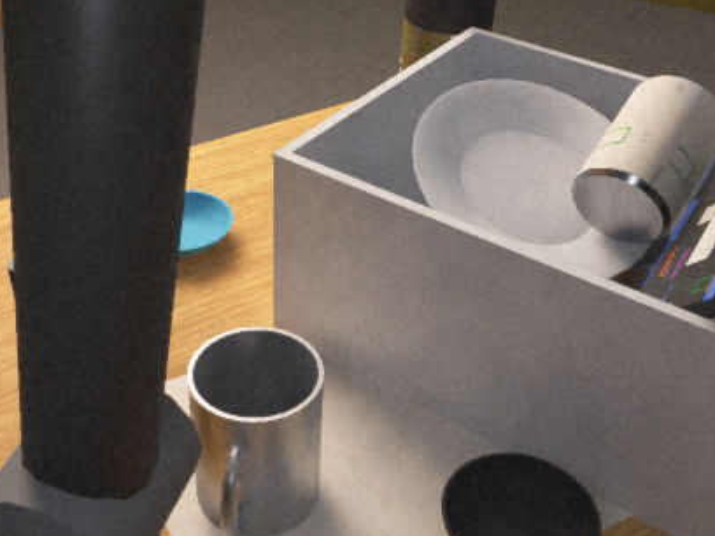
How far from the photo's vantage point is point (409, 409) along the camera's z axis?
70.2 centimetres

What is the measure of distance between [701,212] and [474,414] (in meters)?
0.210

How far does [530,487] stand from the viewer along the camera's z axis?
0.635 meters

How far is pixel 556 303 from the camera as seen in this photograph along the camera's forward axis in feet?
1.916

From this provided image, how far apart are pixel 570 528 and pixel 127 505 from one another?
33.4 centimetres

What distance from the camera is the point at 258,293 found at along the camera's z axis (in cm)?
80.5

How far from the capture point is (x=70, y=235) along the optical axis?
288mm

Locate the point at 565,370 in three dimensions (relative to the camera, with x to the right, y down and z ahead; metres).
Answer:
(0.135, 0.067, 0.606)

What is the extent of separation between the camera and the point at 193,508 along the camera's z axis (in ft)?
2.025

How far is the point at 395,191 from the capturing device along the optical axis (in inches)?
33.09

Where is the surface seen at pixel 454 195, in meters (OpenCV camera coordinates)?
(0.072, -0.054, 0.685)

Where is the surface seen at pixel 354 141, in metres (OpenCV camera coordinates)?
(-0.002, -0.102, 0.740)

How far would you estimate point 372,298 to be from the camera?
2.225 feet

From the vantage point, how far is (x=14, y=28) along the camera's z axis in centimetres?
25.3
